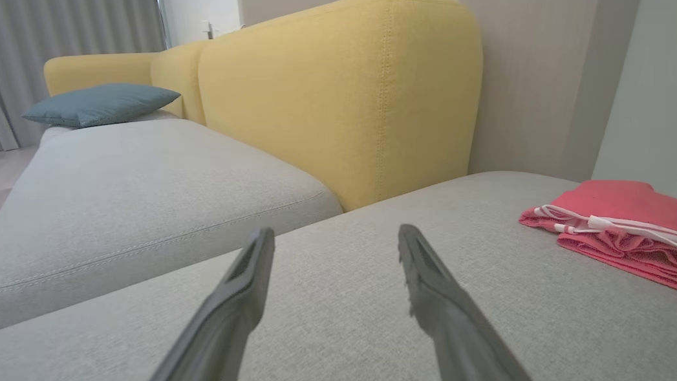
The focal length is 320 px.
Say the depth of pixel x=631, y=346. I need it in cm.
19.1 cm
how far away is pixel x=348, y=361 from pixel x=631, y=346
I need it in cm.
18.3 cm
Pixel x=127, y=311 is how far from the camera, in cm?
23.9 cm
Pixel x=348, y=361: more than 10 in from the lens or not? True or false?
false
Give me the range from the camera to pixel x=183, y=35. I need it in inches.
98.0 in
